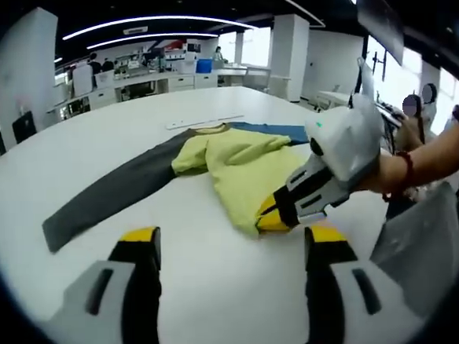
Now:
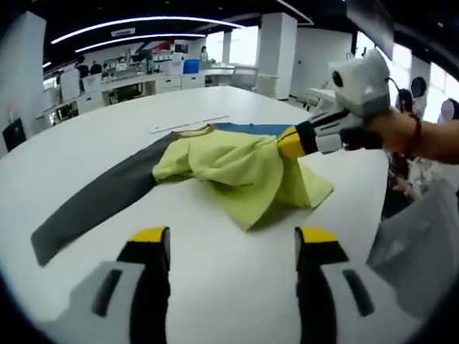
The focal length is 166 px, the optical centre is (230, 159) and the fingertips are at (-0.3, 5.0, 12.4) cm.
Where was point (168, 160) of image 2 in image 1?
[187, 155]
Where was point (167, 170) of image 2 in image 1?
[185, 164]
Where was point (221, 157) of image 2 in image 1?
[236, 154]
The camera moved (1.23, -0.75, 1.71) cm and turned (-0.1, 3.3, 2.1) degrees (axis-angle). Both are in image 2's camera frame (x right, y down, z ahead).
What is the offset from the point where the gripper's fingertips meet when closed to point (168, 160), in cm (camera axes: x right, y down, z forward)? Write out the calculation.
Same point in image 1: (187, 155)
Lens distortion: small
With the camera's turn undone = (187, 155) rotated by (0.1, -3.3, -2.1) degrees = (177, 156)
Parallax in x = 177 - 168 = 9 px, too small to triangulate
Depth by eye ≈ 32.3 cm
Right of the camera ≈ -12.6 cm
Down from the camera ≈ 0.2 cm
Offset = (right, down, depth) - fingertips = (-12.6, 0.2, 32.3) - (-0.3, 5.0, 12.4) = (-12.3, -4.8, 19.9) cm
If I closed now, would that point be between the fingertips? no
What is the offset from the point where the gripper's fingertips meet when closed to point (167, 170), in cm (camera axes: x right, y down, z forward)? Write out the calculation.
Same point in image 1: (185, 164)
Lens distortion: small
With the camera's turn undone = (185, 164) rotated by (0.1, -3.3, -2.1) degrees = (175, 166)
Parallax in x = 175 - 167 = 8 px, too small to triangulate
Depth by eye ≈ 28.6 cm
Right of the camera ≈ -11.5 cm
Down from the camera ≈ 2.1 cm
Offset = (right, down, depth) - fingertips = (-11.5, 2.1, 28.6) - (-0.3, 5.0, 12.4) = (-11.2, -2.9, 16.2) cm
If I closed now, would that point be between the fingertips? no
